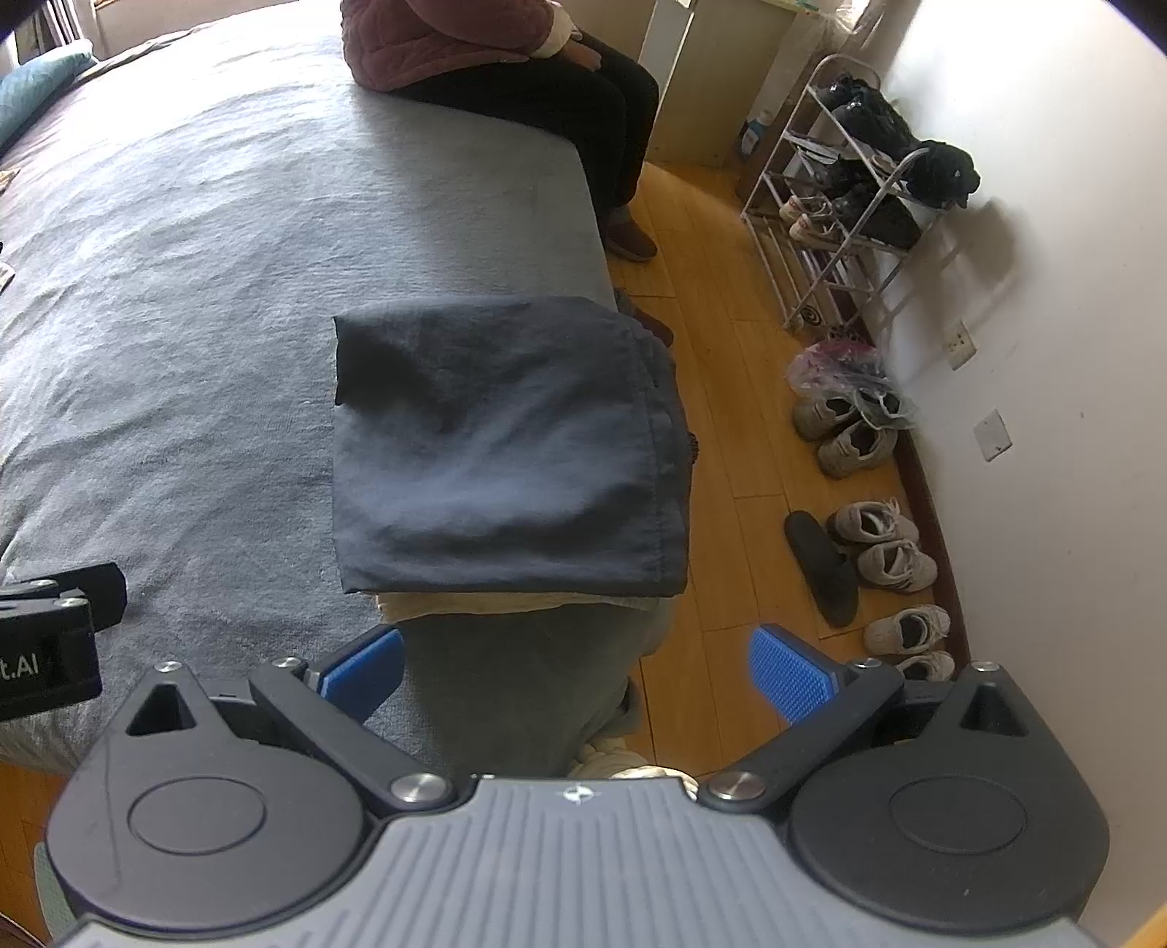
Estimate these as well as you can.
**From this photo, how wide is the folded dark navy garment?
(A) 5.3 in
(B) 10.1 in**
B

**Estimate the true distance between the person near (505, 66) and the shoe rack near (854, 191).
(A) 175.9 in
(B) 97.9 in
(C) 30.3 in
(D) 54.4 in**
C

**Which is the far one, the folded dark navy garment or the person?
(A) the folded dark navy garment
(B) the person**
B

